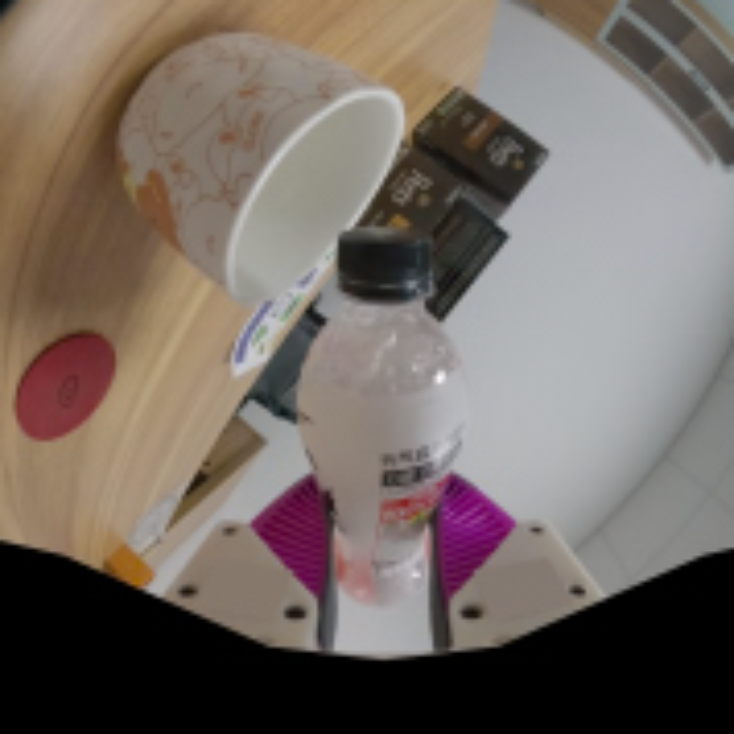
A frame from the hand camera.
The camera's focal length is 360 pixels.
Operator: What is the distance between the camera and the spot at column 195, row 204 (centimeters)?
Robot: ~7.8 cm
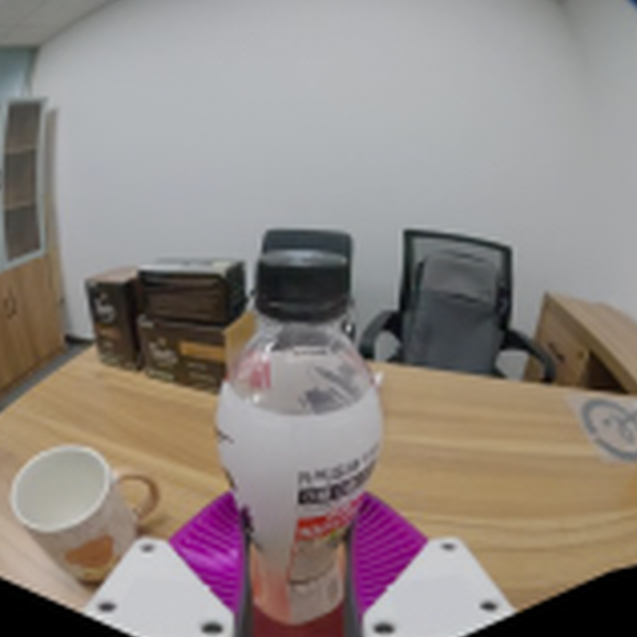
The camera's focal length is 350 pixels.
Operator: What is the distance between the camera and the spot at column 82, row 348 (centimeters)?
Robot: ~207.2 cm
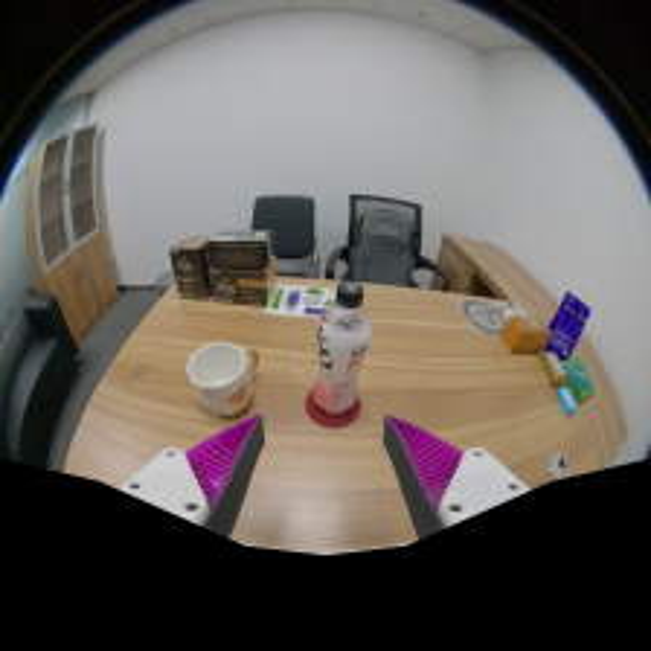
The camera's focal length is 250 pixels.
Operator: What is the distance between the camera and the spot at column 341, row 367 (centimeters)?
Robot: ~30.7 cm
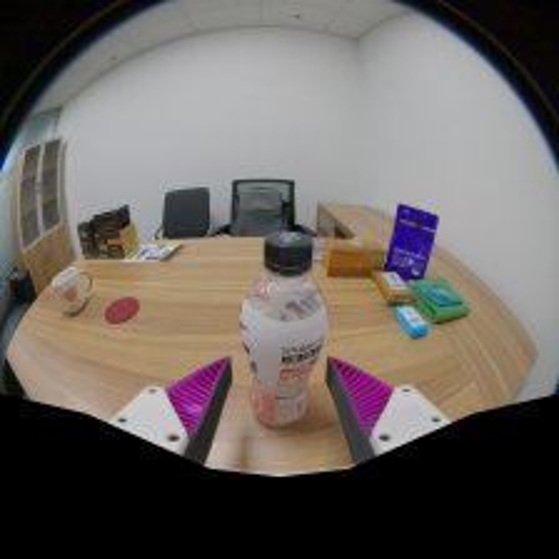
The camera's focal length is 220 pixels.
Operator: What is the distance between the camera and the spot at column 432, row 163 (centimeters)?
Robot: ~80.2 cm
